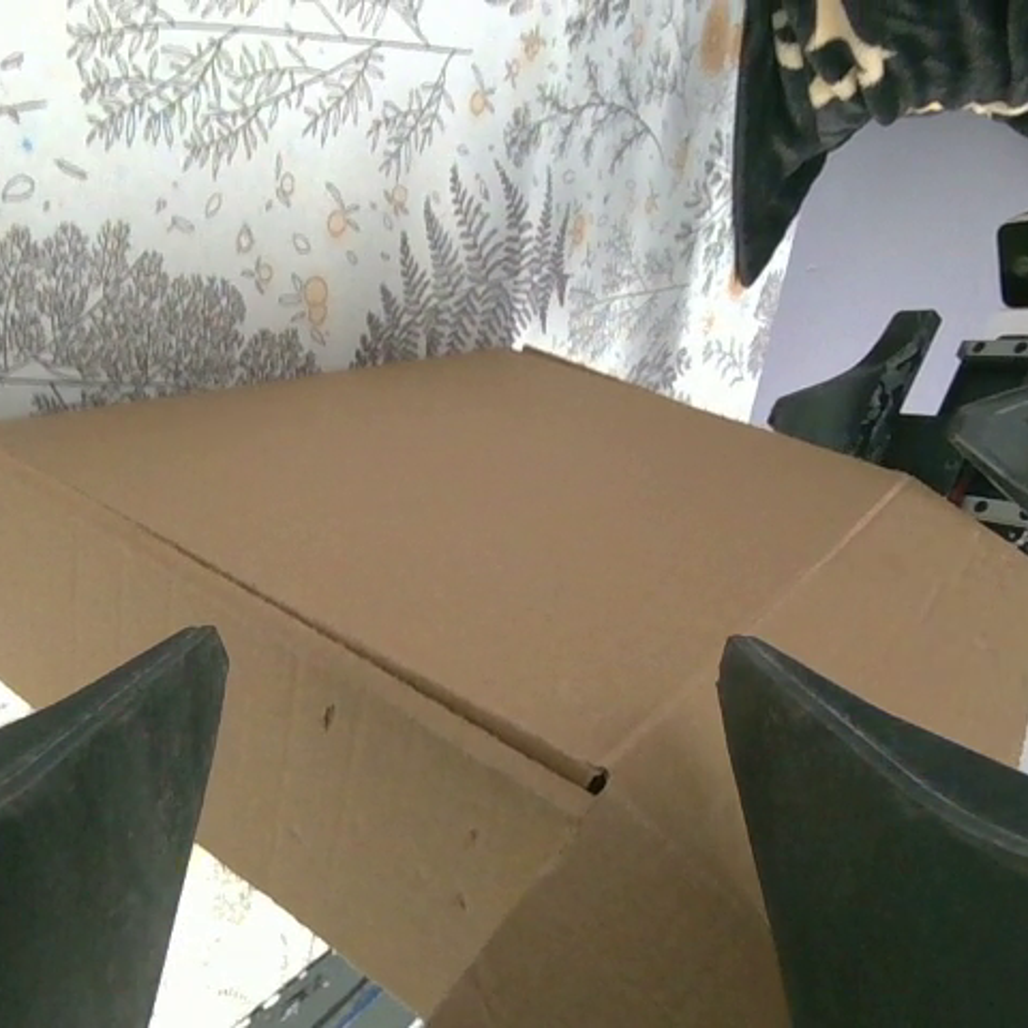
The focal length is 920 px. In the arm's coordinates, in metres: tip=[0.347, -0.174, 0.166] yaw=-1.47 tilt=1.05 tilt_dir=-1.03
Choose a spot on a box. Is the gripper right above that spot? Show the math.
Box: at (474, 540)
Spot straight below the gripper: (83, 490)
Error right in the image ≈ 0.052 m
Error up in the image ≈ -0.015 m
Image right, in the arm's axes = (cos(yaw), sin(yaw)) = (cos(-1.47), sin(-1.47)) = (0.101, -0.995)
Image up, in the arm's axes = (-sin(yaw), cos(yaw)) = (0.995, 0.101)
Move = error right · image right + error up · image up = 0.052 · (0.101, -0.995) + (-0.015) · (0.995, 0.101) = (-0.010, -0.053) m
Goal = tip + move = (0.347, -0.174) + (-0.010, -0.053) = (0.337, -0.227) m
Distance to move = √((-0.010)² + (-0.053)²) = 0.054 m
Lined up (within 0.02 m)? 0.054 ≥ 0.02, so no
